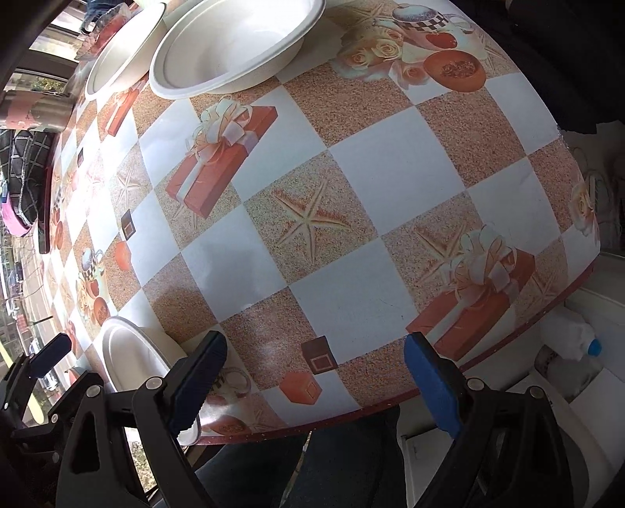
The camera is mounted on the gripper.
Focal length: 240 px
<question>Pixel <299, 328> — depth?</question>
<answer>The depth is 15.7 cm.</answer>
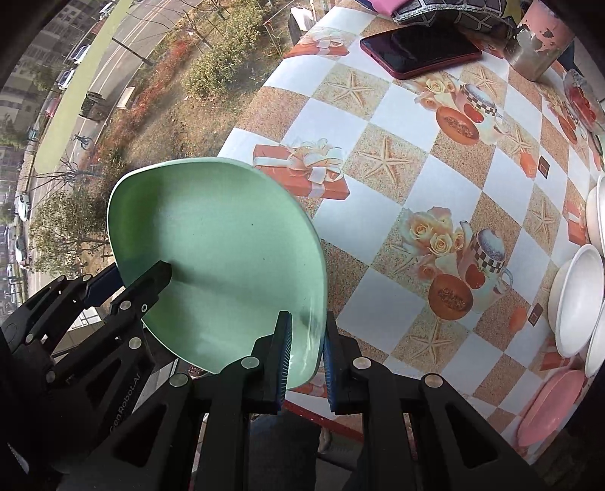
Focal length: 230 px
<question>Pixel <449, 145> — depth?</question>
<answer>The depth is 17.6 cm.</answer>
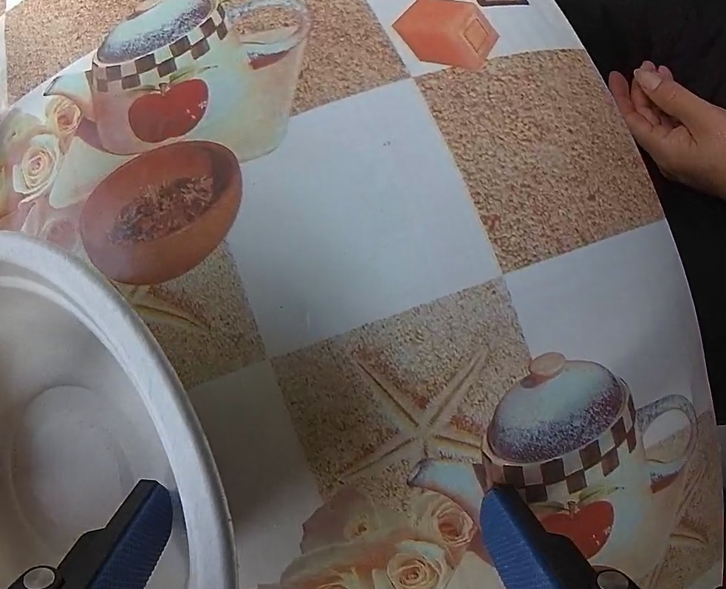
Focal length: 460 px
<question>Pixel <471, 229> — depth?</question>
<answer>The depth is 11.9 cm.</answer>
